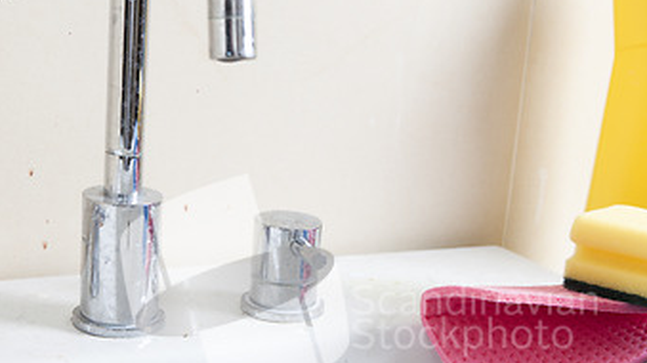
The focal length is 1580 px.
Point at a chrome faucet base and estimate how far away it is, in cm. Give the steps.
Pixel: (121, 266)
Opposite edges: (117, 337), (121, 199)
Size in pixels = sqrt((121 - 117)^2 + (337 - 199)^2) = 138 px
Actual size ≈ 6.3 cm
Distance = focal length * actual size / size in pixels = 1580 * 6.3 / 138 = 72.1 cm
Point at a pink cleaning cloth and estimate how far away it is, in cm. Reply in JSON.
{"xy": [548, 341], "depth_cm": 76.9}
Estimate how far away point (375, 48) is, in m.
0.834
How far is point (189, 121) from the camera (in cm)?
79.6
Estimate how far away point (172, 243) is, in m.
0.820
